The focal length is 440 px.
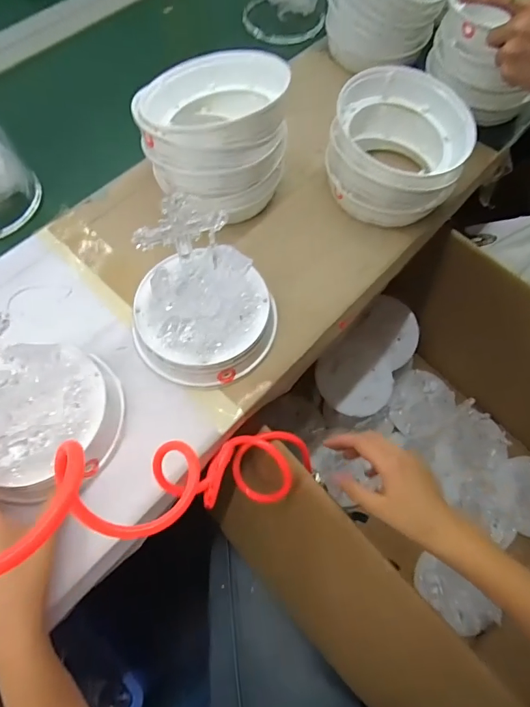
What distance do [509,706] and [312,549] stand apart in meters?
0.215

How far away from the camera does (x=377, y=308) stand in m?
0.714

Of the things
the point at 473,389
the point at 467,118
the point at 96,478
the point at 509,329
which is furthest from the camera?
the point at 473,389

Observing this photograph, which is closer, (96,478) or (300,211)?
(96,478)

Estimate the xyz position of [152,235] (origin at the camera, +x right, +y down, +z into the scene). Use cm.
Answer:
(-9.8, -10.2, 38.0)

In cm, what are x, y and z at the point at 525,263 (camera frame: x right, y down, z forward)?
(42.9, -14.8, 72.7)

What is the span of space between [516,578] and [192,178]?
1.558ft

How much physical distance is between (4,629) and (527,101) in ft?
2.711

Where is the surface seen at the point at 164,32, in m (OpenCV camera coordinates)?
(-0.176, -0.560, 0.769)

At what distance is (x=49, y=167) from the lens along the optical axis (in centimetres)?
89.6

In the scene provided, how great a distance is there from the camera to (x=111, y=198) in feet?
1.807

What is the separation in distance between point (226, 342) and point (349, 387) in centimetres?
33.5

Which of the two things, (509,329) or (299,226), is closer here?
(299,226)

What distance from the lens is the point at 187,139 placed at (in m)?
0.438

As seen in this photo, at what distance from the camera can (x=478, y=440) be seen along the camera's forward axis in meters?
0.757

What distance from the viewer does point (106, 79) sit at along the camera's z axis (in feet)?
2.740

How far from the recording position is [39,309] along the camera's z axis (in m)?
0.488

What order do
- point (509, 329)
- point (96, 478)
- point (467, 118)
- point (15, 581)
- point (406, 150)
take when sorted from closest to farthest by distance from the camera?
point (15, 581) < point (96, 478) < point (467, 118) < point (406, 150) < point (509, 329)

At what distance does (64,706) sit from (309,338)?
37.1 centimetres

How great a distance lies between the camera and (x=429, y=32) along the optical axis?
2.061 feet

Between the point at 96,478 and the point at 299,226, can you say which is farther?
the point at 299,226

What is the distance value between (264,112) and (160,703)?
1131mm

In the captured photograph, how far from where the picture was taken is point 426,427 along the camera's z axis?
2.531ft
